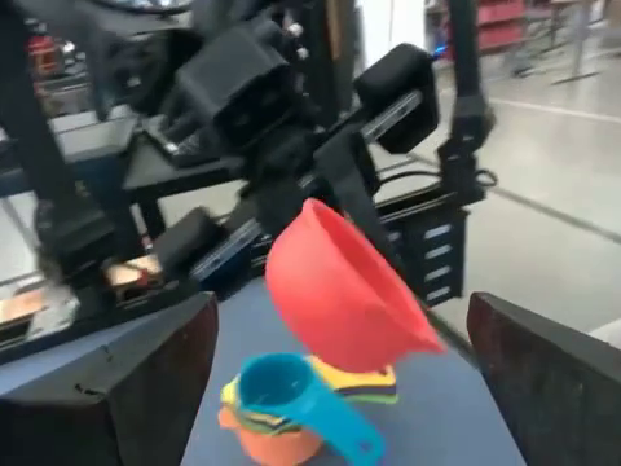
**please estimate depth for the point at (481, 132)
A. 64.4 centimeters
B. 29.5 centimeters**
A

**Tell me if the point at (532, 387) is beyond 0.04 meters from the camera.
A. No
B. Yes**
B

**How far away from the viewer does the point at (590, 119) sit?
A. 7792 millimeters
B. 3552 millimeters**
B

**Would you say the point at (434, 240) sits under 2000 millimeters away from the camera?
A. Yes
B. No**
A

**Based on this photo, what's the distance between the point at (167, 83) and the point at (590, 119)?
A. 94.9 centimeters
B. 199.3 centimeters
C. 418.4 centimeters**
C

